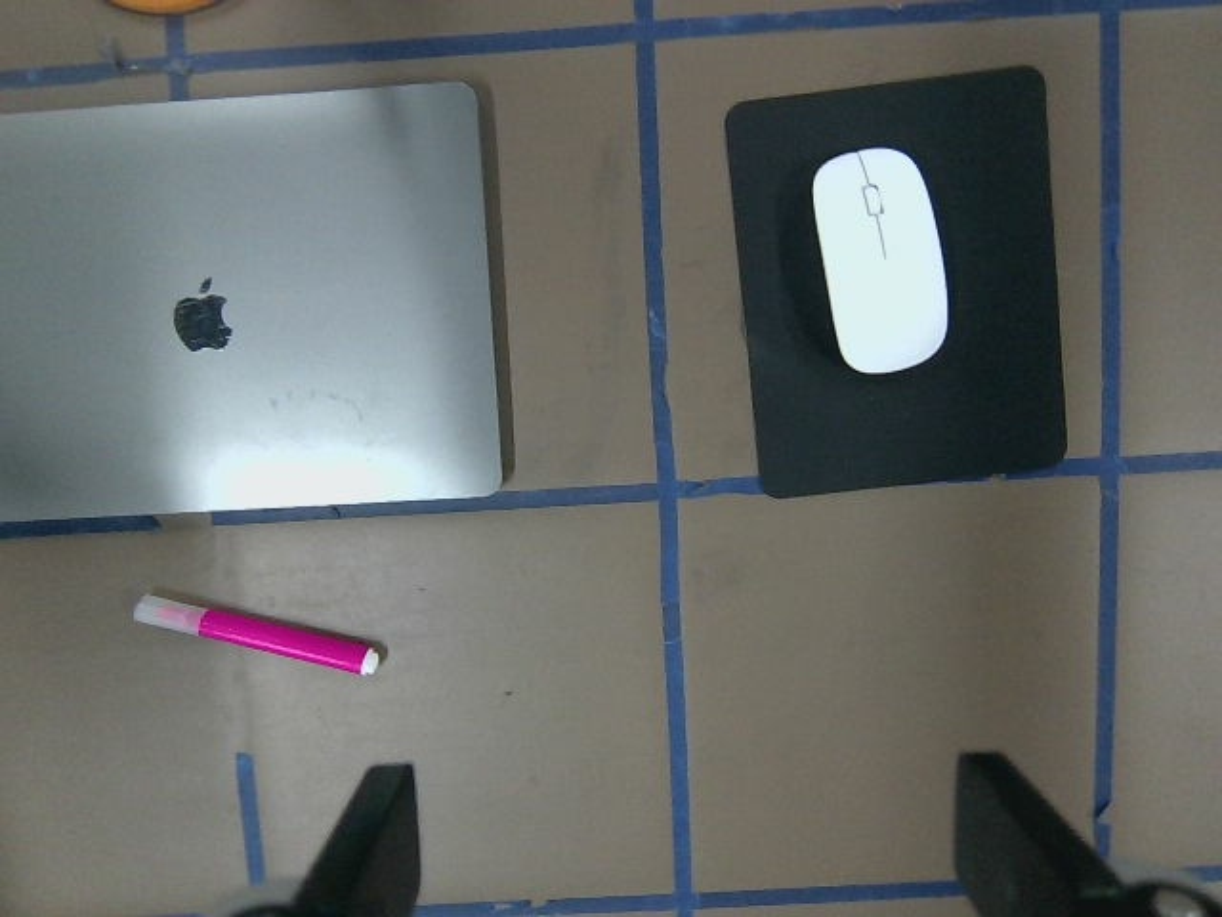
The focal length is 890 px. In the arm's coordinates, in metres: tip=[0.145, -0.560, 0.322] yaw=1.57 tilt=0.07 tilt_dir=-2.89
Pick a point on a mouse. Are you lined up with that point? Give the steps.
Mouse: pixel (875, 228)
Spot straight below the gripper: (650, 540)
Gap right in the image ≈ 0.114 m
Gap up in the image ≈ 0.157 m
Image right, in the arm's axes = (cos(yaw), sin(yaw)) = (cos(1.57), sin(1.57)) = (0.001, 1.000)
Image up, in the arm's axes = (-sin(yaw), cos(yaw)) = (-1.000, 0.001)
Move = gap right × image right + gap up × image up = 0.114 × (0.001, 1.000) + 0.157 × (-1.000, 0.001) = (-0.157, 0.114) m
New position = tip + move = (0.145, -0.560) + (-0.157, 0.114) = (-0.012, -0.446) m
Length of the move = √((-0.157)² + 0.114²) = 0.194 m
Lined up (within 0.02 m)? 0.194 ≥ 0.02, so no
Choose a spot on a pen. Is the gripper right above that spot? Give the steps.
Pen: pixel (222, 625)
Spot straight below the gripper: (650, 540)
Gap right in the image ≈ -0.236 m
Gap up in the image ≈ -0.041 m
Image right, in the arm's axes = (cos(yaw), sin(yaw)) = (cos(1.57), sin(1.57)) = (0.001, 1.000)
Image up, in the arm's axes = (-sin(yaw), cos(yaw)) = (-1.000, 0.001)
Move = gap right × image right + gap up × image up = -0.236 × (0.001, 1.000) + (-0.041) × (-1.000, 0.001) = (0.041, -0.236) m
New position = tip + move = (0.145, -0.560) + (0.041, -0.236) = (0.186, -0.796) m
Length of the move = √(0.041² + (-0.236)²) = 0.240 m
Lined up (within 0.02 m)? 0.240 ≥ 0.02, so no
